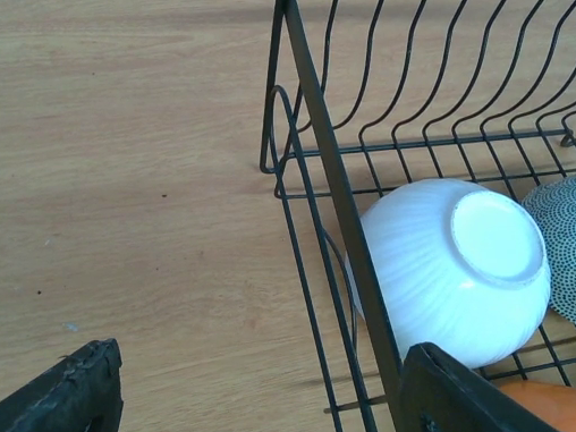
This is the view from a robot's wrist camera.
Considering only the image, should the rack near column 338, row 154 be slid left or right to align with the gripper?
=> left
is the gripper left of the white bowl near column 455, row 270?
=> yes
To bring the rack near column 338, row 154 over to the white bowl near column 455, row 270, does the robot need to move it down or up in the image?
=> down
